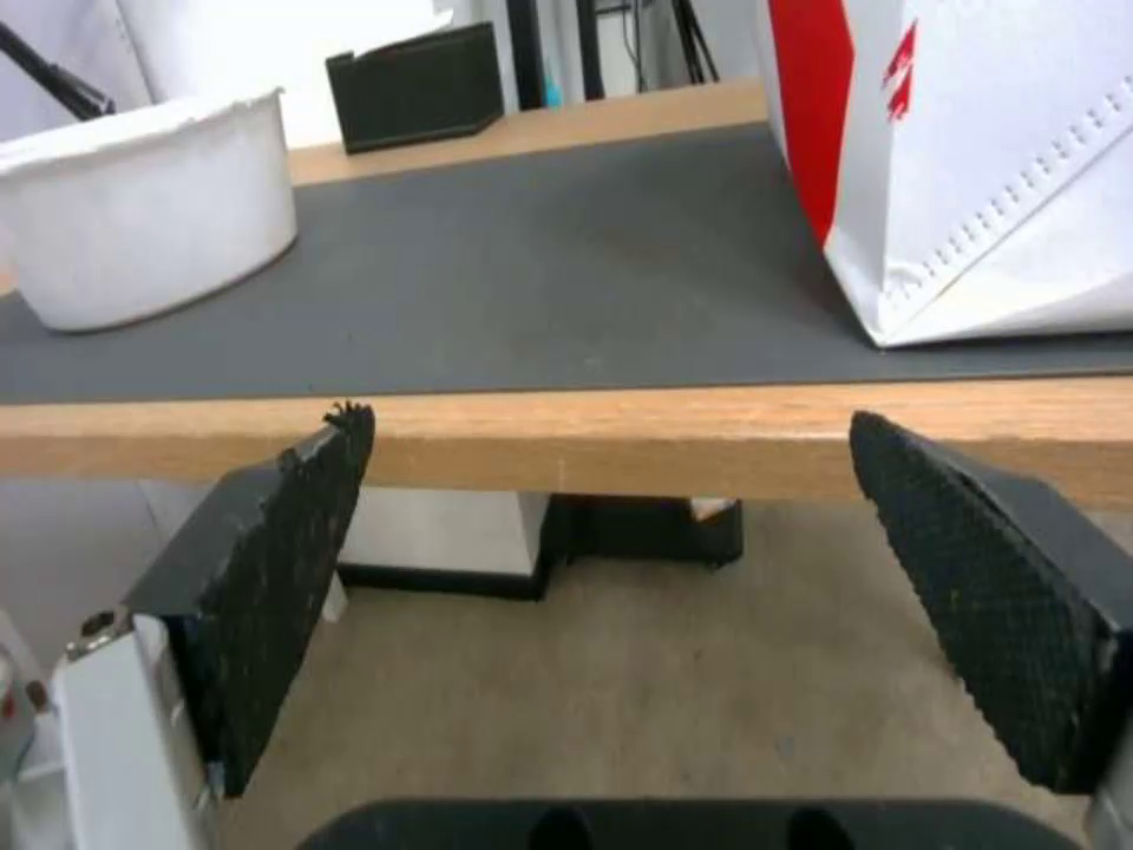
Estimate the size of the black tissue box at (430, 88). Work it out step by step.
True size ≈ 21.9 cm
Endpoints: (337, 109), (498, 73)
Size in the image = sqrt((498 - 337)^2 + (109 - 73)^2) = 165 px
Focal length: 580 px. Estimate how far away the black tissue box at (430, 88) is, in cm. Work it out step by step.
Distance from the camera = focal length * true size / size in the image = 580 * 21.9 / 165 = 77.0 cm
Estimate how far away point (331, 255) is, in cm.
47.1
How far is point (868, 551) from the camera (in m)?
1.28
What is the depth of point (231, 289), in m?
0.46
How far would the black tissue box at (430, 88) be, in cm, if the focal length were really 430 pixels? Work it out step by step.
Distance from the camera = focal length * true size / size in the image = 430 * 21.9 / 165 = 57.1 cm
